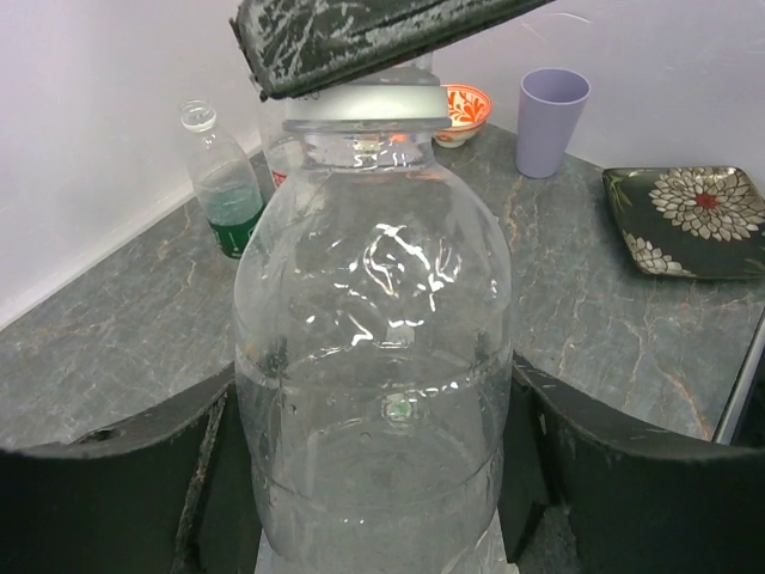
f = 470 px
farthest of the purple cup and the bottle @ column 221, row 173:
purple cup
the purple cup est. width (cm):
7.5
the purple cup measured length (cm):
14.2
